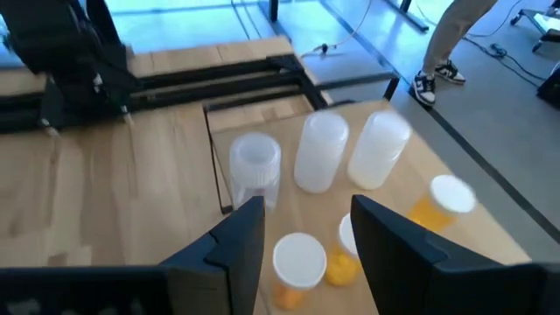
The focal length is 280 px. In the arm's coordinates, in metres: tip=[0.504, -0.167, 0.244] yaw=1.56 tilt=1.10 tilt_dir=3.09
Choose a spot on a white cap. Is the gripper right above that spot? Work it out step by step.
White cap: at (298, 253)
Where the gripper would land: (300, 247)
Gap right in the image ≈ -0.001 m
Gap up in the image ≈ -0.002 m
Image right, in the arm's axes = (cos(yaw), sin(yaw)) = (cos(1.56), sin(1.56)) = (0.011, 1.000)
Image up, in the arm's axes = (-sin(yaw), cos(yaw)) = (-1.000, 0.011)
Move = gap right × image right + gap up × image up = -0.001 × (0.011, 1.000) + (-0.002) × (-1.000, 0.011) = (0.002, -0.001) m
Target = tip + move = (0.504, -0.167) + (0.002, -0.001) = (0.506, -0.168) m
Distance to move = √(0.002² + (-0.001)²) = 0.002 m
Lined up (within 0.02 m)? 0.002 < 0.02, so yes
